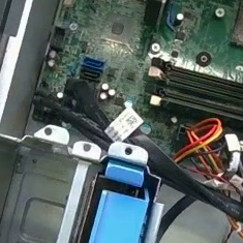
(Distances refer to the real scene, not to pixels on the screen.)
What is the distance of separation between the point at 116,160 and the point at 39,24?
0.463 ft

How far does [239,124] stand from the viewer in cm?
30.2

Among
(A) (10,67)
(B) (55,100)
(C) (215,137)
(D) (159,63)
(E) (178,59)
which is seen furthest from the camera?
(E) (178,59)

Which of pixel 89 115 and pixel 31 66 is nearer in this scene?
pixel 89 115

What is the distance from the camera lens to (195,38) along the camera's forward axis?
332mm

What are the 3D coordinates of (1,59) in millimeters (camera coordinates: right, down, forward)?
(-50, -26, 172)

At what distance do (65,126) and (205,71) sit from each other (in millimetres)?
117

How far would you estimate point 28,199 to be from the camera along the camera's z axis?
1.069 feet

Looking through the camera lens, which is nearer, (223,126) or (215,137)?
(215,137)

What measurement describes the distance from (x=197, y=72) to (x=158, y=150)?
0.099m

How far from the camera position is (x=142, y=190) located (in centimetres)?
18.6

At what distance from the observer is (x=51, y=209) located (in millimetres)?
326

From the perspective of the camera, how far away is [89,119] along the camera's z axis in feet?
0.876

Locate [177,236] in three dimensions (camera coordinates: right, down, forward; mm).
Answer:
(45, 93, 329)

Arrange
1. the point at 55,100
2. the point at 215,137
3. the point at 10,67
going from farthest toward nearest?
the point at 55,100 > the point at 215,137 > the point at 10,67

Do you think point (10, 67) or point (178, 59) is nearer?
point (10, 67)

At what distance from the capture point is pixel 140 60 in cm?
32.8

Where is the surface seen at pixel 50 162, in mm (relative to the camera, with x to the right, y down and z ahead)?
(-58, 34, 330)

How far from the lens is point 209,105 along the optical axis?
31.7 centimetres

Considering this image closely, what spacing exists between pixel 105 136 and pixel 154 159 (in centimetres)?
3.3

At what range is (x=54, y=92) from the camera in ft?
1.054
